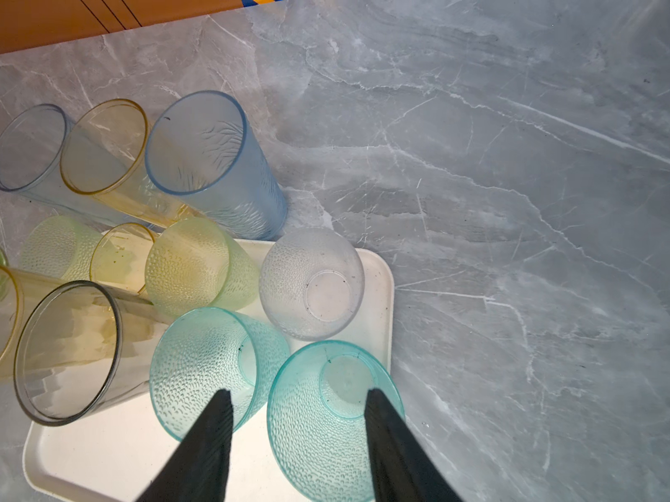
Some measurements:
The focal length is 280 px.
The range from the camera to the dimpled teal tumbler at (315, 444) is 6.7 in.
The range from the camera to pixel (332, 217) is 12.6 in.
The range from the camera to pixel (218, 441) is 3.0 in.
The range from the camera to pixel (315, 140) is 13.6 in.
